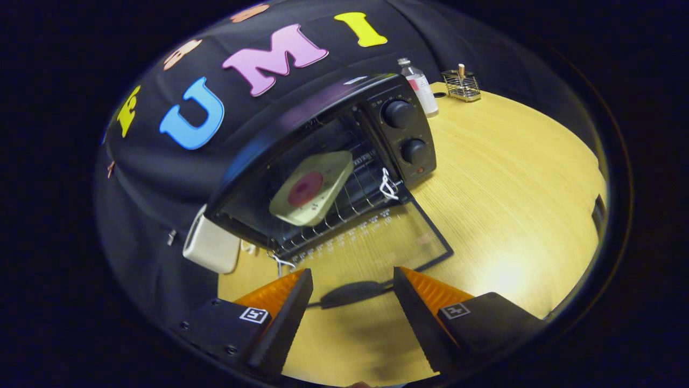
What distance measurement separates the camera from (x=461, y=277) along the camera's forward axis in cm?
15.8

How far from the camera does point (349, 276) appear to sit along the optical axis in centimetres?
23.4

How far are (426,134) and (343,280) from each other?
0.260 metres

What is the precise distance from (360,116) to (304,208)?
0.158m

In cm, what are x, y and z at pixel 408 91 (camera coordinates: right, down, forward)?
(6.5, -13.8, 15.0)

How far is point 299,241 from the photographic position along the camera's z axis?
0.268 m

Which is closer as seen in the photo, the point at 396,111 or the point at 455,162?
the point at 396,111

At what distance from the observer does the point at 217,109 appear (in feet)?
1.498

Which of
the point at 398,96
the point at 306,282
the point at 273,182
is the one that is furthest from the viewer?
the point at 273,182

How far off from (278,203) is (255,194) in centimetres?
6.4

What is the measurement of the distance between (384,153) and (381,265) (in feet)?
0.550

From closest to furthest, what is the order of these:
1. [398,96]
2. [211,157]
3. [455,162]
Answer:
[398,96]
[455,162]
[211,157]

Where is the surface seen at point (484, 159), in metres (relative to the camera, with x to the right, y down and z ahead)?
(0.235, -0.084, 0.234)

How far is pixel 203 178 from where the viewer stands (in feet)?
1.969

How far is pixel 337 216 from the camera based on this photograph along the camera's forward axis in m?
0.258

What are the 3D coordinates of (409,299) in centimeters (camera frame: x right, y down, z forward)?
(4.0, 7.6, 9.6)

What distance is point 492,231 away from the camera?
0.546 feet

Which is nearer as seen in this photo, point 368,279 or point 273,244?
point 368,279

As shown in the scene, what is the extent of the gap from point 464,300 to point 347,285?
7.21 inches

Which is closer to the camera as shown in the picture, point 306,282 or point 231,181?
point 306,282

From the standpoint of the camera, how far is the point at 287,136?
6.20 inches

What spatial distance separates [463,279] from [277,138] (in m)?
0.272

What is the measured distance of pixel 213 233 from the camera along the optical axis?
1.277 ft
